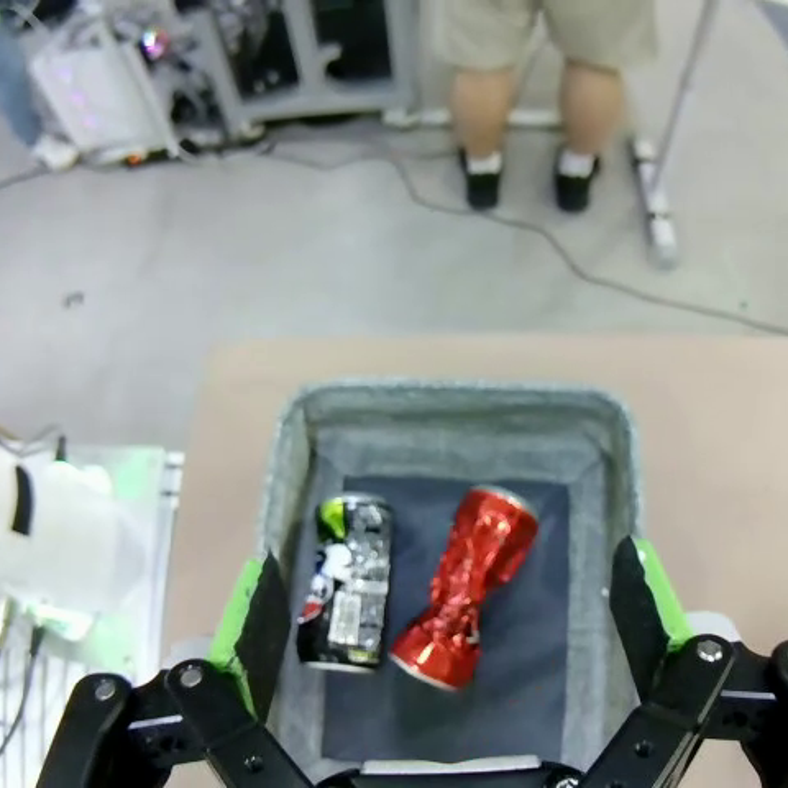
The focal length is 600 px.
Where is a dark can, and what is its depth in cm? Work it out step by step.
Location: (343, 614)
Edge pixels: (312, 578), (388, 586)
Span in pixels = sqrt((388 - 312)^2 + (586 - 578)^2) = 76 px
Physical span: about 4.9 cm
Distance from the camera = focal length * physical span / span in pixels = 600 * 4.9 / 76 = 38.7 cm
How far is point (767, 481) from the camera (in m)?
0.42
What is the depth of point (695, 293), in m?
1.50
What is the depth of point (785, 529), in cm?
40.1
